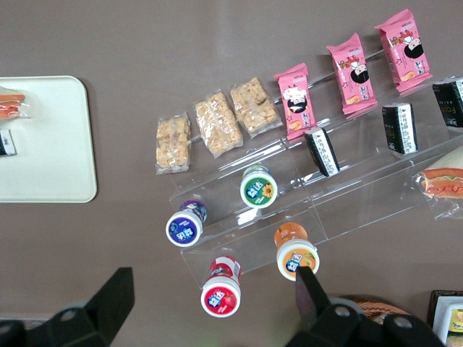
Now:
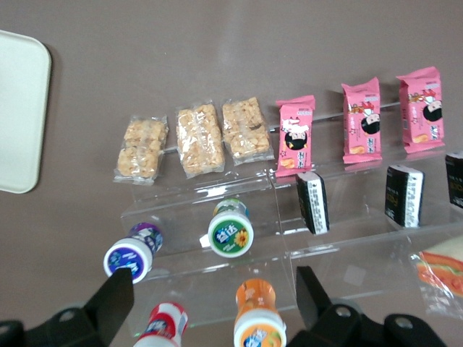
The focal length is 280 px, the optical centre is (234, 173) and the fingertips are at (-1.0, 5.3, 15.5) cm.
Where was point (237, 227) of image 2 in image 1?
[262, 182]
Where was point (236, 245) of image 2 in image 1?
[265, 197]
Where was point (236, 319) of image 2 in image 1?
[277, 251]
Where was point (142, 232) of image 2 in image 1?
[189, 206]
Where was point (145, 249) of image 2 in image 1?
[195, 216]
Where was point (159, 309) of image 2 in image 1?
[216, 262]
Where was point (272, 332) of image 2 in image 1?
[306, 254]
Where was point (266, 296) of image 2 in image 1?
[298, 231]
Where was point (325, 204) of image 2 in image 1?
[332, 149]
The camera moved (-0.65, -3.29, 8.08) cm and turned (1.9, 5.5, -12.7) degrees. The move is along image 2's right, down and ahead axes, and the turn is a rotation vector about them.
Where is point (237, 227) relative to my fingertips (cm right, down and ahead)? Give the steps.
Same point in image 1: (262, 182)
Lens distortion: small
With the camera's turn undone = (262, 182) rotated by (-1.9, -5.5, 12.7) degrees = (232, 194)
Shift in y = 194 - 227 = -33 px
Pixels from centre = 194 - 173 = 21 px
Depth = (focal length * move down - pixels from centre * move ahead) / shift = (280 * (-3.29) - 21 * 8.08) / (-33) = (-921.2 - 169.68) / (-33) = -1090.88 / (-33) = 33.1 cm
Right of the camera = (x - centre x) * depth / focal length = (237 - 234) * 33.1 / 280 = 0.4 cm
Down from the camera = (y - centre y) * depth / focal length = (227 - 173) * 33.1 / 280 = 6.4 cm
From the fingertips = (right, down, depth) - fingertips = (0.4, 6.4, 33.1) - (-1.0, 5.3, 15.5) = (1.4, 1.1, 17.6) cm
Is that point where the fingertips would close? no
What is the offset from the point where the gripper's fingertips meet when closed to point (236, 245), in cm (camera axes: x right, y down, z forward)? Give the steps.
Same point in image 1: (265, 197)
Lens distortion: small
With the camera's turn undone = (265, 197) rotated by (-1.9, -5.5, 12.7) degrees = (231, 209)
Shift in y = 209 - 245 = -36 px
Pixels from centre = 209 - 173 = 36 px
Depth = (focal length * move down - pixels from centre * move ahead) / shift = (280 * (-3.29) - 36 * 8.08) / (-36) = (-921.2 - 290.88) / (-36) = -1212.08 / (-36) = 33.7 cm
Right of the camera = (x - centre x) * depth / focal length = (236 - 234) * 33.7 / 280 = 0.2 cm
Down from the camera = (y - centre y) * depth / focal length = (245 - 173) * 33.7 / 280 = 8.7 cm
From the fingertips = (right, down, depth) - fingertips = (0.2, 8.7, 33.7) - (-1.0, 5.3, 15.5) = (1.2, 3.4, 18.2) cm
Is that point where the fingertips would close? no
